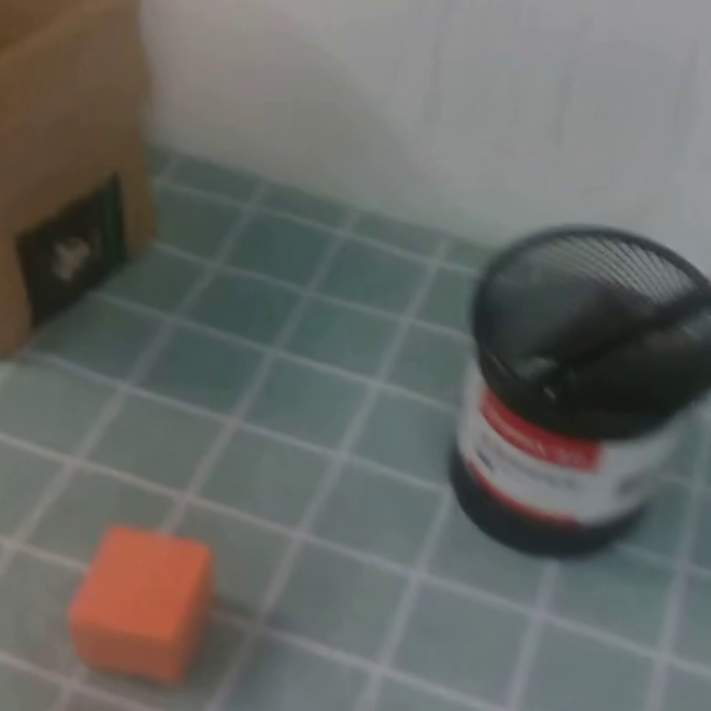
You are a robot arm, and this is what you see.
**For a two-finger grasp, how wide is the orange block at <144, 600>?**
about 1.7 inches

